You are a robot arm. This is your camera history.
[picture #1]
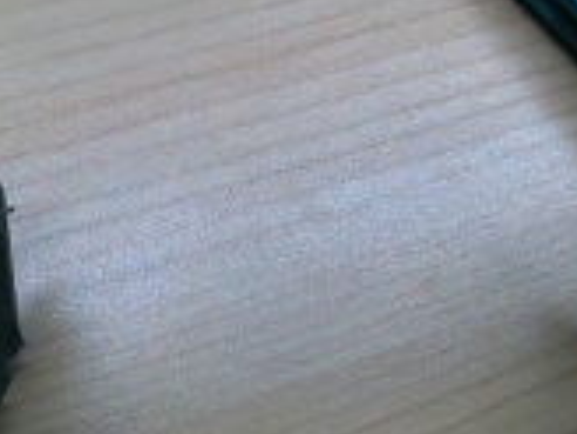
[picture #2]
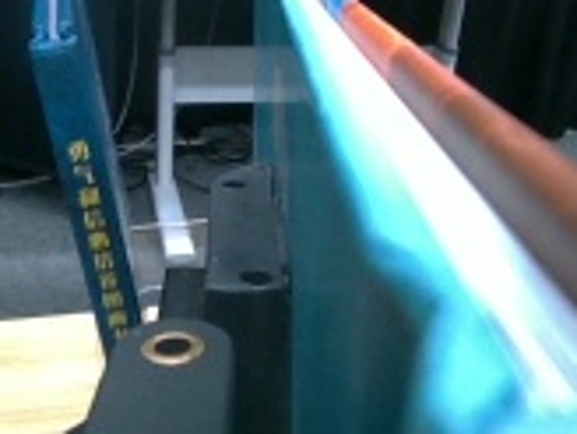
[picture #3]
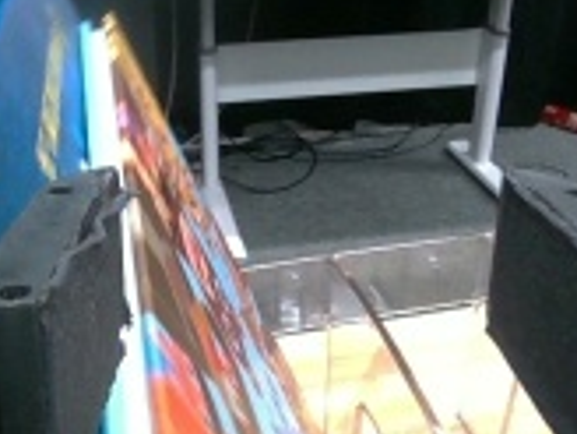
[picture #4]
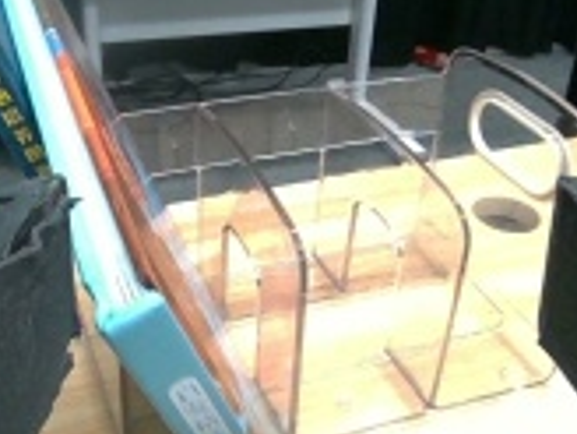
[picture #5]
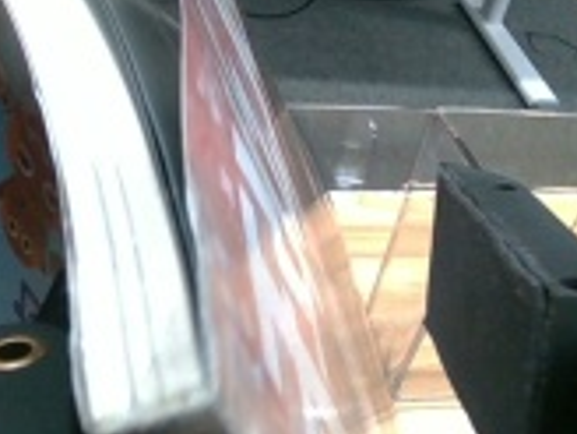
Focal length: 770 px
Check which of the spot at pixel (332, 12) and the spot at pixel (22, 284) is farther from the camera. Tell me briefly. Farther: the spot at pixel (332, 12)
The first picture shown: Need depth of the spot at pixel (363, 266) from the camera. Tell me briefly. Close to 10.7 cm.
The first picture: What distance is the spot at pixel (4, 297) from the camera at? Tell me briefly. Approximately 8.5 cm.
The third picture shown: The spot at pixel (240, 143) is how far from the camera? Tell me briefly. About 222.1 cm from the camera.
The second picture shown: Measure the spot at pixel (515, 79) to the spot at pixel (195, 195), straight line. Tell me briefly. Roughly 115.1 cm in a straight line.
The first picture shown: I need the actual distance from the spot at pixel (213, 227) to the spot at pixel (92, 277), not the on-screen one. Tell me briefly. The distance is about 1.8 cm.
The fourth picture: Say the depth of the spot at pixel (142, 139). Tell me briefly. Looks like 40.7 cm.
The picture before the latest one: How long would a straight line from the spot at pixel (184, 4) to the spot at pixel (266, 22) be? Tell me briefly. About 23.4 cm, straight-line.
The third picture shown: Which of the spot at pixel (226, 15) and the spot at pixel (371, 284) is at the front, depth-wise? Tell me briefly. The spot at pixel (371, 284) is nearer the lens.
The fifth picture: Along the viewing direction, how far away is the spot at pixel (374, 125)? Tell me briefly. About 27.5 cm.
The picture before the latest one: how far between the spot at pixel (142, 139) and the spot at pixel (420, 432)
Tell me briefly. They're about 21.0 cm apart.
